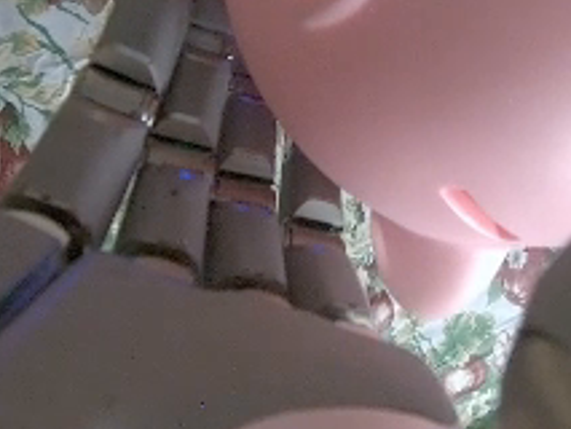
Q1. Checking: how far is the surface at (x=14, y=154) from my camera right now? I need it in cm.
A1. It's 61.4 centimeters away.

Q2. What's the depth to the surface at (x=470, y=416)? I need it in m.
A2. Depth: 0.806 meters.

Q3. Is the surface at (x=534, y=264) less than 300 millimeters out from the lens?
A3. no

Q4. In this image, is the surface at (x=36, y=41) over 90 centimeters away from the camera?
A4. no

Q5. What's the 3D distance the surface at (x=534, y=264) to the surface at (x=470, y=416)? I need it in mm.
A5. Close to 206 millimeters.

